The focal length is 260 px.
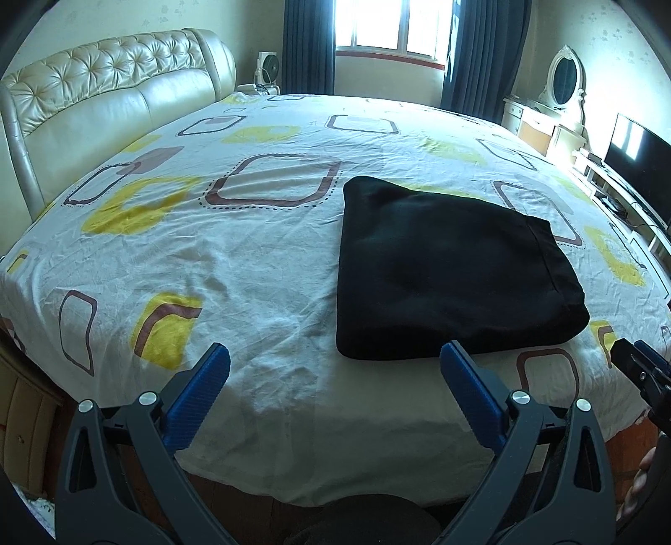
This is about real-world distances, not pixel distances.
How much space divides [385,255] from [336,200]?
178mm

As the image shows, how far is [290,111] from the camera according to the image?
899 mm

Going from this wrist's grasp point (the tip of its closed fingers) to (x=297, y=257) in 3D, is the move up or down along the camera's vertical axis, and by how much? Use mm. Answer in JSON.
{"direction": "up", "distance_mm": 50}

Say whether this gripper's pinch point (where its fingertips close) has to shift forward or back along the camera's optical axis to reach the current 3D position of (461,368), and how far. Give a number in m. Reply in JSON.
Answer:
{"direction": "back", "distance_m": 0.043}

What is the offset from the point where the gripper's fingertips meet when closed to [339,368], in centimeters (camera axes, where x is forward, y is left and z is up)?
(6.7, -0.4, -4.3)

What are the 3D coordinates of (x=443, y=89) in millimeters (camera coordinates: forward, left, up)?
(2306, -1291, 2156)

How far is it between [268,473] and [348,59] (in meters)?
3.358

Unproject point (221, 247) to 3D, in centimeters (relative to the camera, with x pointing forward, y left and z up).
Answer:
(29.2, 13.8, 2.8)

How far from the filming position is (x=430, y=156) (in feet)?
1.881

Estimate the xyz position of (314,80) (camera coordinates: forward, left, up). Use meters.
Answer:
(2.329, 0.233, 2.146)

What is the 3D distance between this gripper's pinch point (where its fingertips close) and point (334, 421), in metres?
0.084

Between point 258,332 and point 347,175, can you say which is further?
point 347,175

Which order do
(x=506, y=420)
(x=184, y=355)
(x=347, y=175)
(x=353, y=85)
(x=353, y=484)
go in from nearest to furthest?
(x=506, y=420) → (x=353, y=484) → (x=184, y=355) → (x=347, y=175) → (x=353, y=85)

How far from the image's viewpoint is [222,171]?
458 millimetres

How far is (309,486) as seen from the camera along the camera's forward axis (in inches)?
5.20

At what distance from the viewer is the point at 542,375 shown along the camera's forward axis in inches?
7.03

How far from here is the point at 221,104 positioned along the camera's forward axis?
3.602 ft

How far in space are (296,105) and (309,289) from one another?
42.55 inches

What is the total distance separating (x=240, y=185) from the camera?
410 mm

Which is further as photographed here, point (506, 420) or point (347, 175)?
point (347, 175)

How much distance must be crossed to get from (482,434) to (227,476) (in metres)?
0.170

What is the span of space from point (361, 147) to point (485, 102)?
2.962 metres

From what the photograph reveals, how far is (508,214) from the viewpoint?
283 mm

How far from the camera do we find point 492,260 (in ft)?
0.770

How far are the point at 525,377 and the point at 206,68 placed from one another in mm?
1791

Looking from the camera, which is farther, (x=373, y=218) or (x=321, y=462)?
(x=373, y=218)

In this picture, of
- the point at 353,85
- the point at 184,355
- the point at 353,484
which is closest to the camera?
the point at 353,484
